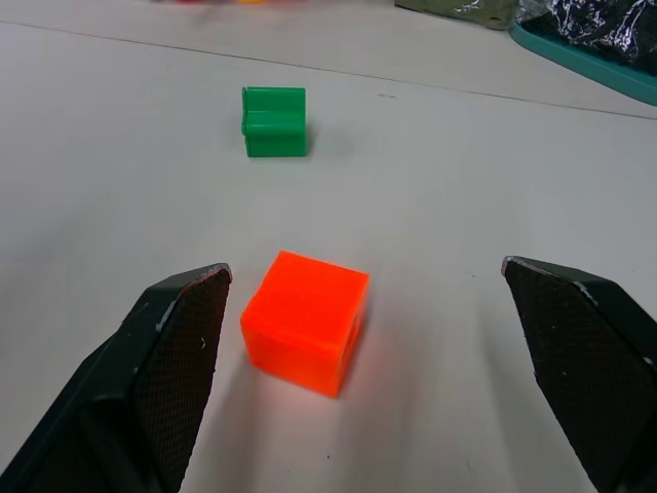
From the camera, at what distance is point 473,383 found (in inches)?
4.81

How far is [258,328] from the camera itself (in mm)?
107

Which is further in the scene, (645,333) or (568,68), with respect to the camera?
(568,68)

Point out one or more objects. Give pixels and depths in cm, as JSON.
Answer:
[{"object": "orange block", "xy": [307, 321], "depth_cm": 10.6}]

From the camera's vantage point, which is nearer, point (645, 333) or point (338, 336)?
point (645, 333)

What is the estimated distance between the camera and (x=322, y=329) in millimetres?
105

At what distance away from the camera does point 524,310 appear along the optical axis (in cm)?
9.4

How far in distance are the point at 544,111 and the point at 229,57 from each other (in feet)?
0.719

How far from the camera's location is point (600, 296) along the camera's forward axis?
0.229ft

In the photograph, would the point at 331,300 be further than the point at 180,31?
No

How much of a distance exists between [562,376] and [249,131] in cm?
15.9

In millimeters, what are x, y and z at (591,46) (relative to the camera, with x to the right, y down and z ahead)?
(191, -143, 287)

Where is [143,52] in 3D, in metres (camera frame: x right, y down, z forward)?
(-0.136, -0.139, 0.290)

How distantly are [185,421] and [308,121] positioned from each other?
0.184m

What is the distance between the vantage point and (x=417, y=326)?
0.136m

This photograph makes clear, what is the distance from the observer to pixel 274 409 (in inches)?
4.59

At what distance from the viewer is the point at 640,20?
269 millimetres

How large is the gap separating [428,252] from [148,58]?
25.1 cm
